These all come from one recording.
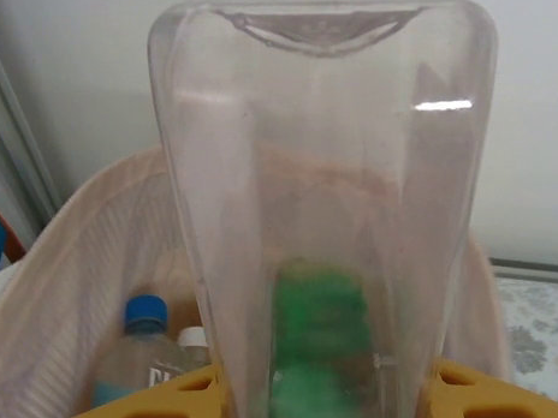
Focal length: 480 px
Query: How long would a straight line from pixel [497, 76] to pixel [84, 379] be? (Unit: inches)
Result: Around 17.4 inches.
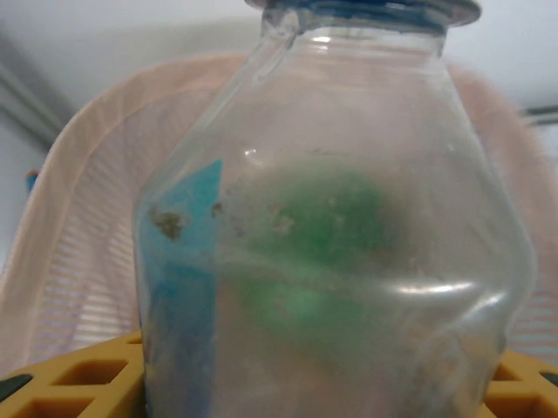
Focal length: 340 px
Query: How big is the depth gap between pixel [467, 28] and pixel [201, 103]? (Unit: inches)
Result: Around 7.6 inches.
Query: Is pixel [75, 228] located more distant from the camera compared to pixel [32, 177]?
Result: Nope.
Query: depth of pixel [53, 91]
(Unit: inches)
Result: Around 17.5 inches.
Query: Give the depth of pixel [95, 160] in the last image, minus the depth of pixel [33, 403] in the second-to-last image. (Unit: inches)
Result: -2.6 inches.
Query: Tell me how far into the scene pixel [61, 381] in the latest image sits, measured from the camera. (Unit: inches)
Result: Around 2.5 inches.
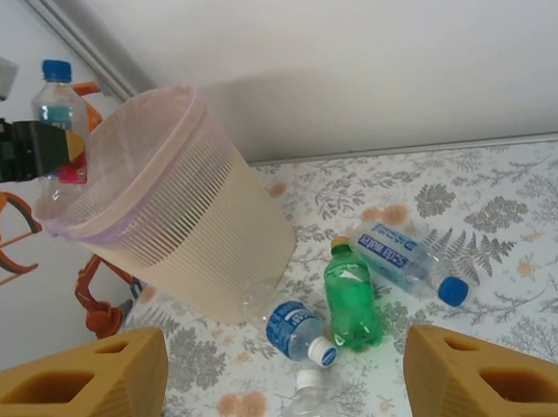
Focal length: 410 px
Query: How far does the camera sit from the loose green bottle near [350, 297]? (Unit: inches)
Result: Around 20.1 inches.
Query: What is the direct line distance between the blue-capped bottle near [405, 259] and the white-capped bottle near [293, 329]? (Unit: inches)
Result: Around 6.4 inches.
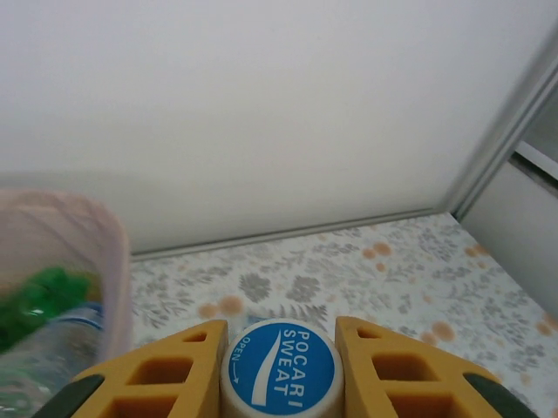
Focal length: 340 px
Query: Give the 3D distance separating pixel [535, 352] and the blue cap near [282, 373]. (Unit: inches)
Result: Around 29.9 inches.
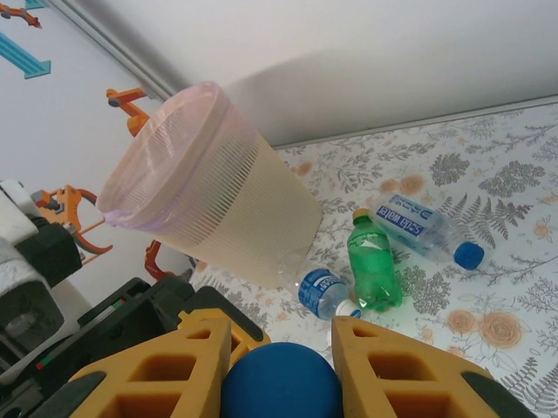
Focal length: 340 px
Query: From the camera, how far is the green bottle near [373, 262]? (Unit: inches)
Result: Around 18.4 inches.
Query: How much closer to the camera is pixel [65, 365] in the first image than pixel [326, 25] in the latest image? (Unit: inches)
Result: 11.2 inches.
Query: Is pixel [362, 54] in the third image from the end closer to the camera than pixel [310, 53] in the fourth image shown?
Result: Nope.
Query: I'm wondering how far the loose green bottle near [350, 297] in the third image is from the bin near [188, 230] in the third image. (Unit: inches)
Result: Around 8.6 inches.
